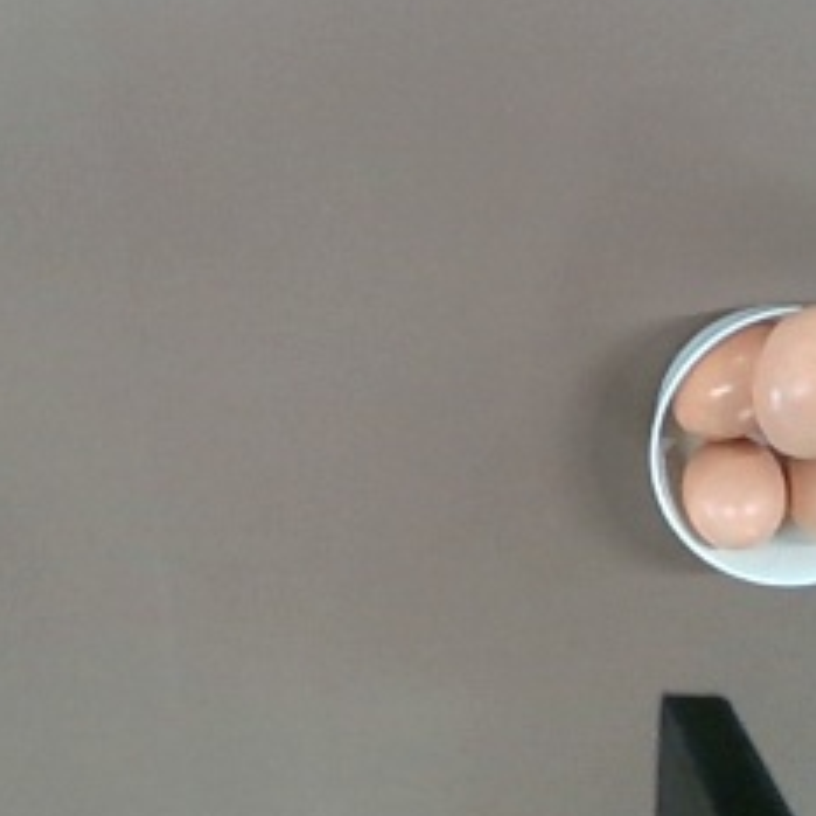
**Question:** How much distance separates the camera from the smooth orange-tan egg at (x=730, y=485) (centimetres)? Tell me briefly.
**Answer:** Approximately 55.3 centimeters.

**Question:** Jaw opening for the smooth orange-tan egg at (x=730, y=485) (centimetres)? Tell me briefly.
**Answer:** 4.2 centimeters, roughly.

